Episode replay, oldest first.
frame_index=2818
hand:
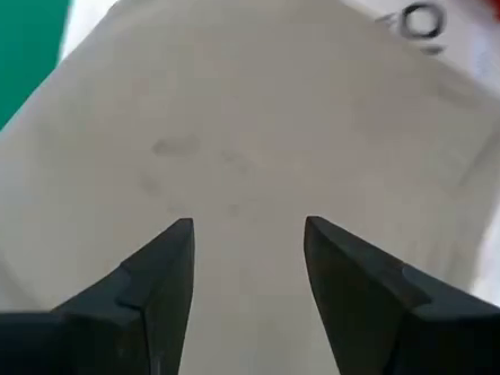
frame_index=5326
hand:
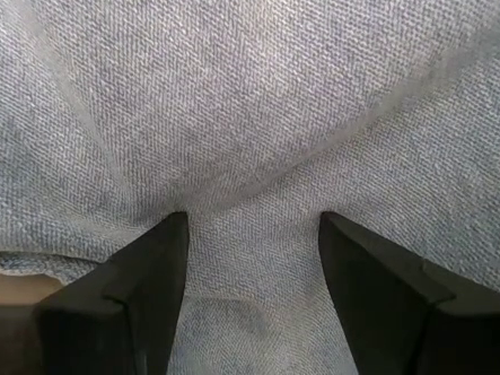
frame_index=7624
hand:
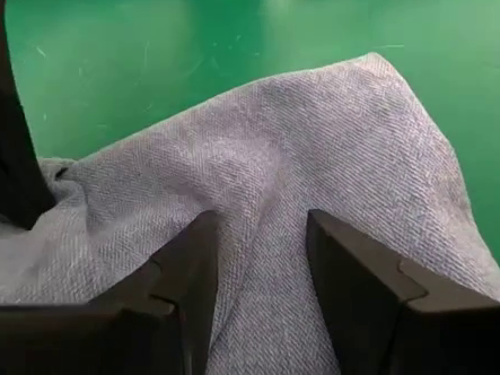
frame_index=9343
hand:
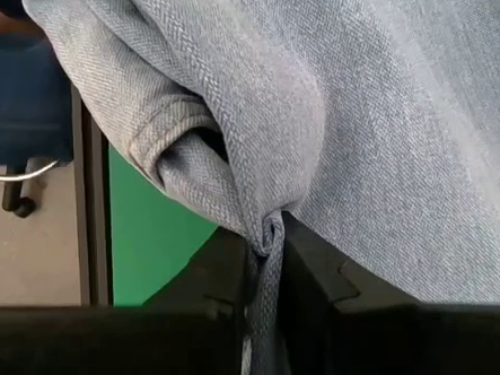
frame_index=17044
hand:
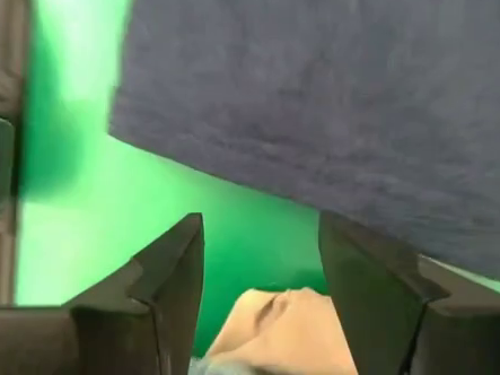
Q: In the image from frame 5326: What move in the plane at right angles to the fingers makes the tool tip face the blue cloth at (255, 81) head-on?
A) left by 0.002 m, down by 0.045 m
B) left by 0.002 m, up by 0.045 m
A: B
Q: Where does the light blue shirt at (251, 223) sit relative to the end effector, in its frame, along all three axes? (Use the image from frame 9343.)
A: left by 0.004 m, up by 0.013 m, back by 0.017 m
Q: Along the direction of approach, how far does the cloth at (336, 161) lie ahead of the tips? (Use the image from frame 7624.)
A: 0.019 m
